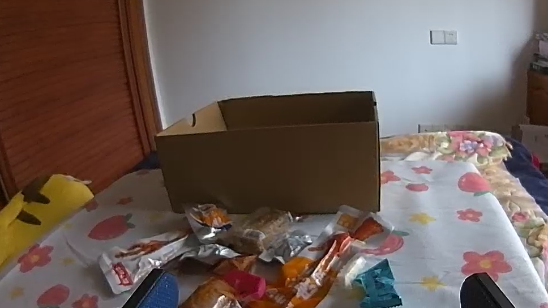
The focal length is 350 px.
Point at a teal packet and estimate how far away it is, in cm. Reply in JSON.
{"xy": [377, 285], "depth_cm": 29.6}
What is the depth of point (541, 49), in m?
1.743
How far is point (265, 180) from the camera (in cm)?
45.2
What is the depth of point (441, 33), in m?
1.934
